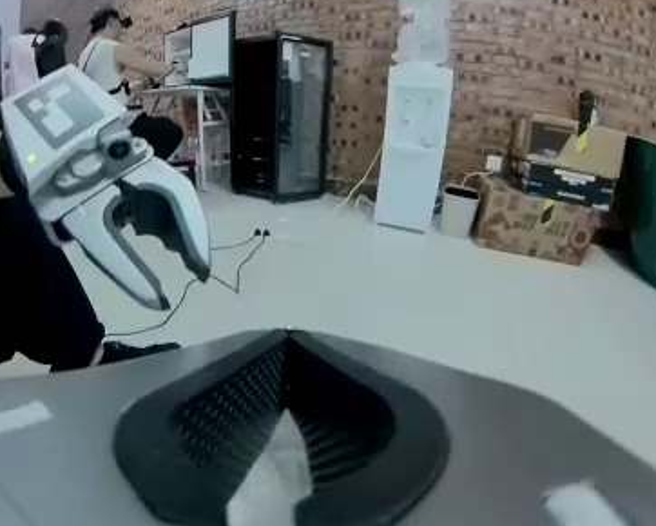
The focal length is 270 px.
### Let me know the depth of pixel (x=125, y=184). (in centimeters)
It's about 17.6 centimeters away.

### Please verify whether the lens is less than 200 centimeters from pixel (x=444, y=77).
yes

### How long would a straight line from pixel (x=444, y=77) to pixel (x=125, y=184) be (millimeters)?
Close to 1361 millimeters.

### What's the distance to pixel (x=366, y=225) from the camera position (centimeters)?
It's roughly 152.1 centimeters from the lens.

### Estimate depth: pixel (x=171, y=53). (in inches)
57.9 inches or so.

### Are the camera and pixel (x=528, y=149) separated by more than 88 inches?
no

